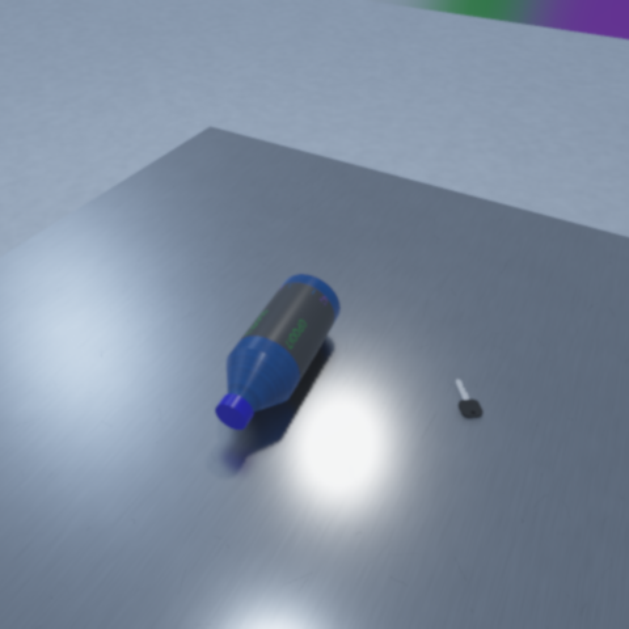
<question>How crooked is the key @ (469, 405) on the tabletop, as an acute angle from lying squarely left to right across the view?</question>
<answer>about 81 degrees</answer>
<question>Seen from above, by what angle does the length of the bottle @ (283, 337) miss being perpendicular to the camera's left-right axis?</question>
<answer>about 21 degrees</answer>
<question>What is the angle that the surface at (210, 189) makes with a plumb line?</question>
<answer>about 90 degrees</answer>
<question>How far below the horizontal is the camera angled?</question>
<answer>about 41 degrees</answer>
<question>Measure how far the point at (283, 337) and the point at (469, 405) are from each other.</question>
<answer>about 18.5 cm</answer>
